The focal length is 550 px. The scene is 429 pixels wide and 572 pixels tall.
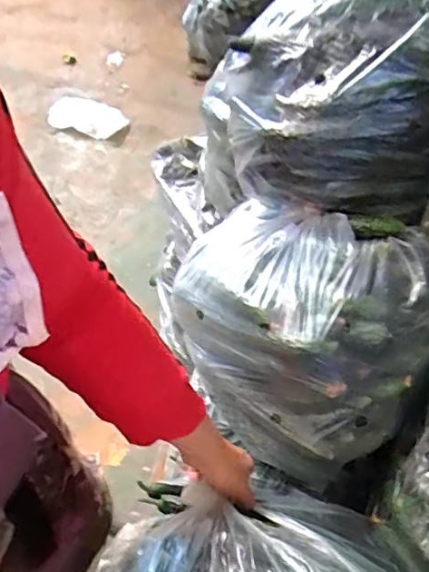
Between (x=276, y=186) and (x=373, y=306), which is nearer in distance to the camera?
(x=373, y=306)

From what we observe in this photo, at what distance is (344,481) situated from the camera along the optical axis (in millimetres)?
795

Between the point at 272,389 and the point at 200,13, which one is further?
the point at 200,13

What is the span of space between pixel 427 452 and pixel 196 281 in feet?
1.275

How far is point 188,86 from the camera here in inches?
91.98

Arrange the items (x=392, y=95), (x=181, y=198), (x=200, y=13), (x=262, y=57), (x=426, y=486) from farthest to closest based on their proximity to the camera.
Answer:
(x=200, y=13), (x=181, y=198), (x=262, y=57), (x=392, y=95), (x=426, y=486)

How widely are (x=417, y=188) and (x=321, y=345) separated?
292 mm

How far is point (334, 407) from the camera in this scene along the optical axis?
639mm

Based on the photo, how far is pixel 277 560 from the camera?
475 mm

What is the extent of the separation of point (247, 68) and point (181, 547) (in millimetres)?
620

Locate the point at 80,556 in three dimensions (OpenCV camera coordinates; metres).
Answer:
(-0.167, 0.335, 0.654)

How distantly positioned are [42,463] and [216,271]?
321 mm

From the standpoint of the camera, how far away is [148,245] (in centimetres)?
202.1

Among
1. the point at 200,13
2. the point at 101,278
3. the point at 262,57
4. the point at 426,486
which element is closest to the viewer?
the point at 101,278

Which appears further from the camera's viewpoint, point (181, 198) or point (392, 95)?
point (181, 198)

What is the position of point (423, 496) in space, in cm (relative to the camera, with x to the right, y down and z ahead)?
(25.2, 25.3, 61.3)

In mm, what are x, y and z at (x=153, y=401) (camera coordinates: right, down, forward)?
(-57, 110, 513)

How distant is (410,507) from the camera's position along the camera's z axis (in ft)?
2.039

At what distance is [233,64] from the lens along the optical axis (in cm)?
82.3

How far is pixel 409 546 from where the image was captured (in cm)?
60.9

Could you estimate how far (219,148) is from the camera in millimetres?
1092

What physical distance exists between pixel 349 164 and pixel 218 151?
0.395 metres

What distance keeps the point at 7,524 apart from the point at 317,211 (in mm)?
553
